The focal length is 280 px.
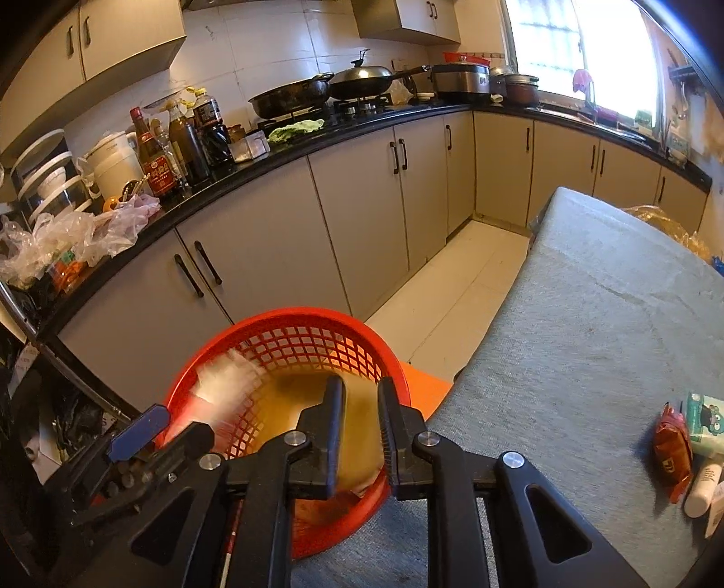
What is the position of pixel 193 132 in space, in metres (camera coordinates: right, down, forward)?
(-0.390, -0.431, 0.478)

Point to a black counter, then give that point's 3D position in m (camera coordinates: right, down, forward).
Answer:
(317, 140), at (-0.105, -0.463, 0.645)

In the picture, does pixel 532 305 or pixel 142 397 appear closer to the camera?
pixel 532 305

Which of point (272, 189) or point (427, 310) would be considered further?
point (427, 310)

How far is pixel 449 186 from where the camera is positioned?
125.2 centimetres

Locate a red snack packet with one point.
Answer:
[672,452]

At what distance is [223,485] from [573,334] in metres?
0.243

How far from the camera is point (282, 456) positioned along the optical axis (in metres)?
0.068

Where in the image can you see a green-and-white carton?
(708, 421)

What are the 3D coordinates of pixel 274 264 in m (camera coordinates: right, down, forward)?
(-0.225, -0.130, 0.734)

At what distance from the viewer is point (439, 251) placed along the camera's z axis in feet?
4.784

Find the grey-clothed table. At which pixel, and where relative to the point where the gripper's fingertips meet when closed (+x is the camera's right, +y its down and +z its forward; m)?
(588,339), offset (0.188, -0.014, 0.038)

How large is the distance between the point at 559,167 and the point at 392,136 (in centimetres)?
94.0

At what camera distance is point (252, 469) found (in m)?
0.067

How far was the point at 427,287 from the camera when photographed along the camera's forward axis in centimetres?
129.1

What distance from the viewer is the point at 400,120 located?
82.0cm

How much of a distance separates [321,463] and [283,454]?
1.1cm

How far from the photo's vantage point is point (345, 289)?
39.40 inches

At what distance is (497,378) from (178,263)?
0.623 meters

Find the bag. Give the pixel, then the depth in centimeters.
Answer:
(226, 380), 24.0 centimeters

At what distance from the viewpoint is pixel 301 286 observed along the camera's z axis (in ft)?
2.754

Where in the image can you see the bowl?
(358,434)

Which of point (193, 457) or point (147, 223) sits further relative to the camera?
point (147, 223)
